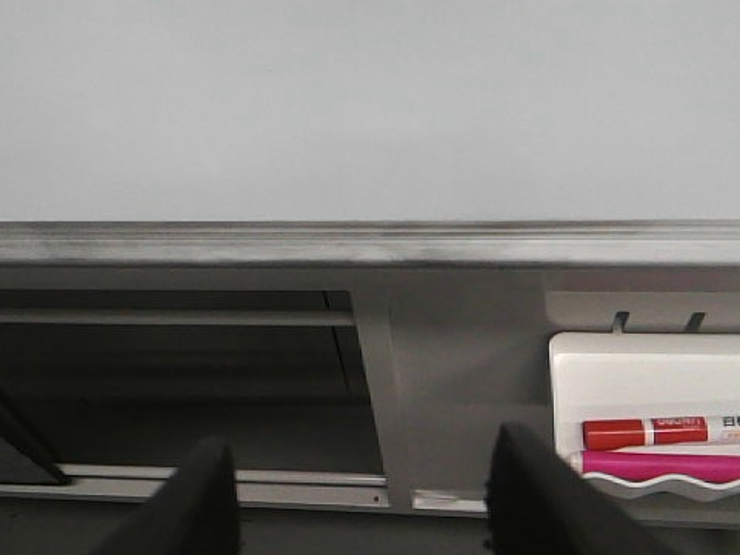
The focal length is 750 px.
Input: For this image, determine the depth of point x=573, y=57. (in centimeters)
Output: roughly 27.7 centimeters
Input: For this image, determine the depth of point x=690, y=63. (in centimeters)
Output: roughly 27.2 centimeters
Input: For this image, determine the depth of point x=368, y=529. (in centimeters)
Output: roughly 107.3 centimeters
Input: For this image, determine the depth of point x=322, y=523. (in centimeters)
Output: roughly 108.6 centimeters
Input: For this image, determine the depth of point x=377, y=337. (in centimeters)
Output: roughly 43.7 centimeters
